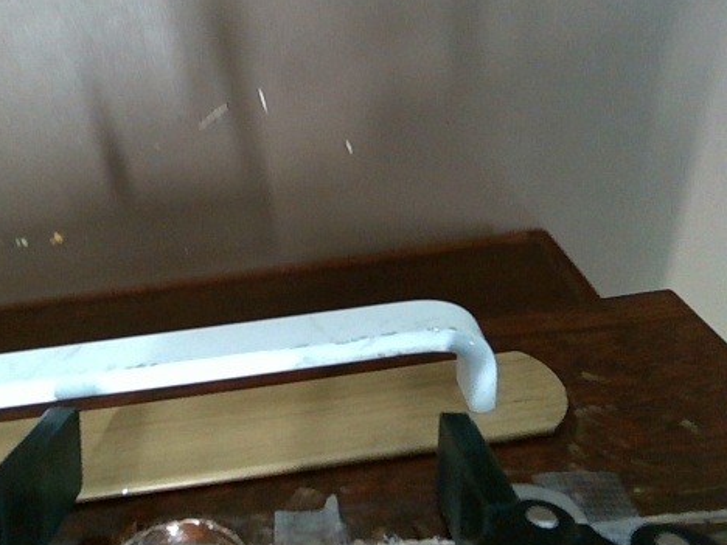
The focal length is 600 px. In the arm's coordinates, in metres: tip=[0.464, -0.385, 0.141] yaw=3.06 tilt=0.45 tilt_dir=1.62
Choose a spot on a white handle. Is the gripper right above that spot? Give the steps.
White handle: pixel (348, 336)
Spot straight below the gripper: (258, 376)
Offset right in the image ≈ 0.027 m
Offset up in the image ≈ 0.008 m
Image right, in the arm's axes = (cos(yaw), sin(yaw)) = (cos(3.06), sin(3.06)) = (-0.997, 0.082)
Image up, in the arm's axes = (-sin(yaw), cos(yaw)) = (-0.082, -0.997)
Move = offset right × image right + offset up × image up = 0.027 × (-0.997, 0.082) + 0.008 × (-0.082, -0.997) = (-0.028, -0.006) m
Goal = tip + move = (0.464, -0.385) + (-0.028, -0.006) = (0.436, -0.391) m
Distance to move = √((-0.028)² + (-0.006)²) = 0.029 m
Lined up (within 0.02 m)? 0.029 ≥ 0.02, so no
